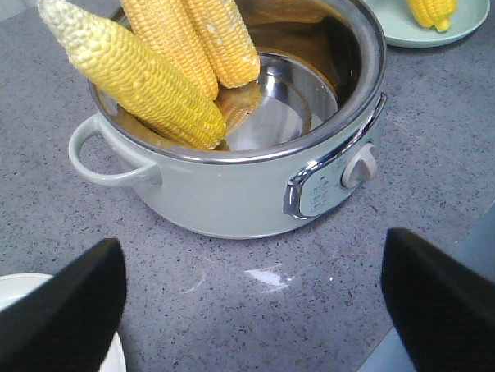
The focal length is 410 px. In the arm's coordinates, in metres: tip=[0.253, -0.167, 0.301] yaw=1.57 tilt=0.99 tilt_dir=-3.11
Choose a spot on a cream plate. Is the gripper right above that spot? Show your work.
Cream plate: pixel (15, 286)
Going straight down, the gripper lands: below the image
Error right in the image ≈ -0.198 m
Error up in the image ≈ 0.062 m
Image right, in the arm's axes = (cos(yaw), sin(yaw)) = (cos(1.57), sin(1.57)) = (0.001, 1.000)
Image up, in the arm's axes = (-sin(yaw), cos(yaw)) = (-1.000, 0.001)
Move = error right * image right + error up * image up = -0.198 * (0.001, 1.000) + 0.062 * (-1.000, 0.001) = (-0.062, -0.198) m
Goal = tip + move = (0.253, -0.167) + (-0.062, -0.198) = (0.191, -0.365) m
Length of the move = sqrt((-0.062)^2 + (-0.198)^2) = 0.207 m
Lined up (within 0.02 m)? 0.207 >= 0.02, so no
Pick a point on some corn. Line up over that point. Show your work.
Corn: pixel (104, 51)
Going straight down, the gripper lands: below the image
Error right in the image ≈ -0.092 m
Error up in the image ≈ 0.152 m
Image right, in the arm's axes = (cos(yaw), sin(yaw)) = (cos(1.57), sin(1.57)) = (0.001, 1.000)
Image up, in the arm's axes = (-sin(yaw), cos(yaw)) = (-1.000, 0.001)
Move = error right * image right + error up * image up = -0.092 * (0.001, 1.000) + 0.152 * (-1.000, 0.001) = (-0.152, -0.092) m
Goal = tip + move = (0.253, -0.167) + (-0.152, -0.092) = (0.101, -0.259) m
Length of the move = sqrt((-0.152)^2 + (-0.092)^2) = 0.178 m
Lined up already (within 0.02 m)? 0.178 >= 0.02, so no
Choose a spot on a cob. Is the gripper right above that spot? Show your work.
Cob: pixel (152, 2)
Going straight down, the gripper lands: below the image
Error right in the image ≈ -0.084 m
Error up in the image ≈ 0.248 m
Image right, in the arm's axes = (cos(yaw), sin(yaw)) = (cos(1.57), sin(1.57)) = (0.001, 1.000)
Image up, in the arm's axes = (-sin(yaw), cos(yaw)) = (-1.000, 0.001)
Move = error right * image right + error up * image up = -0.084 * (0.001, 1.000) + 0.248 * (-1.000, 0.001) = (-0.248, -0.084) m
Goal = tip + move = (0.253, -0.167) + (-0.248, -0.084) = (0.005, -0.251) m
Length of the move = sqrt((-0.248)^2 + (-0.084)^2) = 0.262 m
Lined up (within 0.02 m)? 0.262 >= 0.02, so no
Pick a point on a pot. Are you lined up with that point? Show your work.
Pot: pixel (301, 153)
Going straight down, the gripper lands: below the image
Error right in the image ≈ 0.030 m
Error up in the image ≈ 0.113 m
Image right, in the arm's axes = (cos(yaw), sin(yaw)) = (cos(1.57), sin(1.57)) = (0.001, 1.000)
Image up, in the arm's axes = (-sin(yaw), cos(yaw)) = (-1.000, 0.001)
Move = error right * image right + error up * image up = 0.030 * (0.001, 1.000) + 0.113 * (-1.000, 0.001) = (-0.113, 0.030) m
Goal = tip + move = (0.253, -0.167) + (-0.113, 0.030) = (0.140, -0.137) m
Length of the move = sqrt((-0.113)^2 + 0.030^2) = 0.117 m
Lined up (within 0.02 m)? 0.117 >= 0.02, so no
